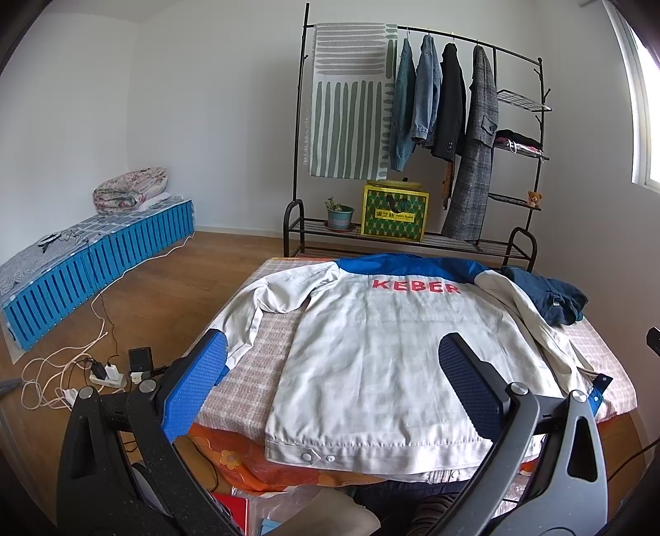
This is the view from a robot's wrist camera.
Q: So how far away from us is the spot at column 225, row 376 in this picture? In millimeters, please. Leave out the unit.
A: 436
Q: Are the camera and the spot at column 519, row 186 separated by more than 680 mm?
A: yes
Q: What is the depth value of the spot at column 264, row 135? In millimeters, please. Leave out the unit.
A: 1655
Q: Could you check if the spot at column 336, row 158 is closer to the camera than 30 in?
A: no
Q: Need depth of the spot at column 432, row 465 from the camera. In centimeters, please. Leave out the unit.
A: 27.3
